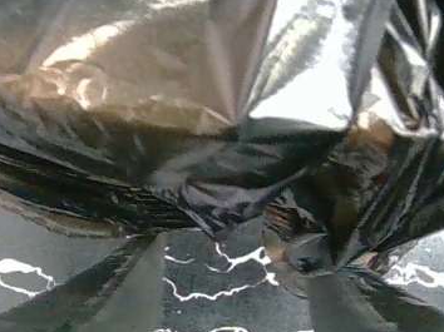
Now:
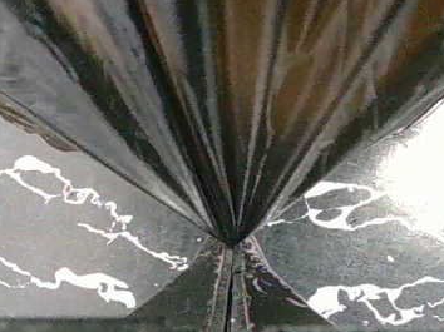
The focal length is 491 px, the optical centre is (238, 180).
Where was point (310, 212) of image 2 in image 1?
[268, 275]
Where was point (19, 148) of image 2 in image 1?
out of view
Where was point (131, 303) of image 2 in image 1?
out of view
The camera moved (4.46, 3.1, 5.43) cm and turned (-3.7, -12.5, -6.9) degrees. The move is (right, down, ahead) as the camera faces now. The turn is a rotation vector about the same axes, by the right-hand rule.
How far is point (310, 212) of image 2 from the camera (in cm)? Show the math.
Match in image 1: (268, 275)
Lens distortion: small
With the camera's turn undone = (268, 275) rotated by (3.7, 12.5, 6.9) degrees = (367, 255)
Disparity in x = 367 - 310 = 57 px
Pixels from centre = 367 - 238 = 129 px
Depth = (focal length * move right - pixels from centre * move ahead) / disparity = (491 * 4.46 - 129 * 5.43) / 57 = (2189.86 - 700.47) / 57 = 1489.39 / 57 = 26.1 cm
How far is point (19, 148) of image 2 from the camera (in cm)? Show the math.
Match in image 1: out of view, so can't triangulate
Depth ~ 30.2 cm
